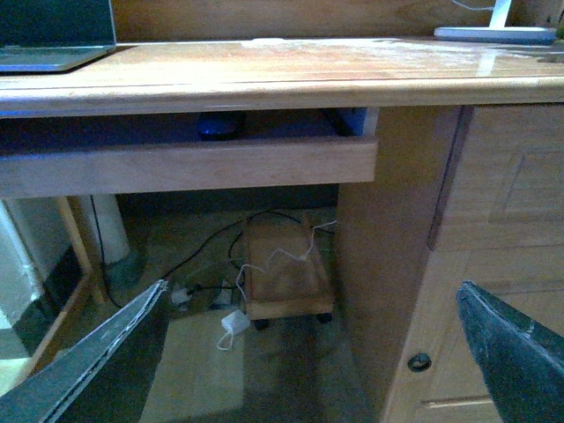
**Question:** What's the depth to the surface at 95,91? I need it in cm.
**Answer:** 32.8

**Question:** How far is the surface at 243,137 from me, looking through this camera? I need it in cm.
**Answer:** 37.2

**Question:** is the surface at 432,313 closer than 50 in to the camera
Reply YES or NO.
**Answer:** YES.

